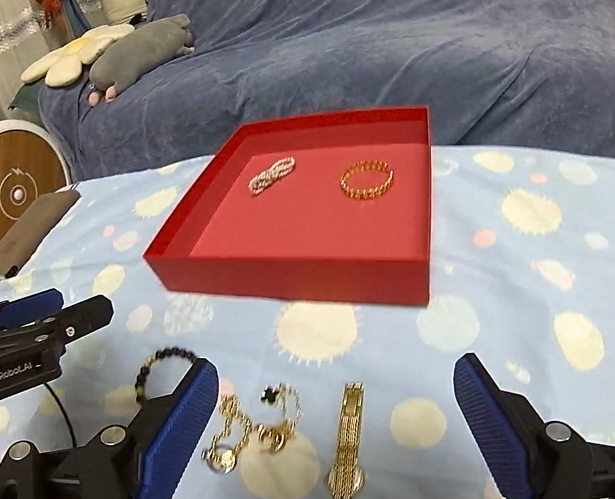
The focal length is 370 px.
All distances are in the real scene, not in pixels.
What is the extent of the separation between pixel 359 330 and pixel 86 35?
1636mm

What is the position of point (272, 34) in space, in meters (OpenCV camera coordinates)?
(-0.125, -0.711, 1.052)

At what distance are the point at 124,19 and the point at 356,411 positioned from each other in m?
1.959

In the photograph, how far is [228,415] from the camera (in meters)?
0.228

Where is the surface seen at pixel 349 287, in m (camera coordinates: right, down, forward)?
(0.030, 0.027, 0.255)

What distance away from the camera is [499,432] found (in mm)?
73

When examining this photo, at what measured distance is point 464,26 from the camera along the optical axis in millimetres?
770

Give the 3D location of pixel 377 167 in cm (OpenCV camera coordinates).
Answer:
(7.5, -9.0, 38.5)

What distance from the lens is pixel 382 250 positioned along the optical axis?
0.302 metres

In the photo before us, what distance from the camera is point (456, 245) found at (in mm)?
289

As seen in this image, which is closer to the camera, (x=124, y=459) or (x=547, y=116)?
(x=124, y=459)

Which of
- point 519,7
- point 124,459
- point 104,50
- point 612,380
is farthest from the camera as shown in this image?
point 104,50

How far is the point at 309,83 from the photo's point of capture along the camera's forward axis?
2.609 ft

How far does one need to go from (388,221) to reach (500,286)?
0.119 metres

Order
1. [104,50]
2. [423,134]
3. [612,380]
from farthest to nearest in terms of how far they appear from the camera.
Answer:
[104,50] > [423,134] > [612,380]

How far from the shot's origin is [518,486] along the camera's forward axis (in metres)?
0.058

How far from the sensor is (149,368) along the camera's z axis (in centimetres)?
26.9

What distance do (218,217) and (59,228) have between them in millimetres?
314

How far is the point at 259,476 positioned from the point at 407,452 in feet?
0.300

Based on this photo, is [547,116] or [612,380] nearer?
[612,380]

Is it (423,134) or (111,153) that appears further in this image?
(111,153)

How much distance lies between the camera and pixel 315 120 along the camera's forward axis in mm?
422

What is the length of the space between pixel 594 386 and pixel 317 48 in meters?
0.903
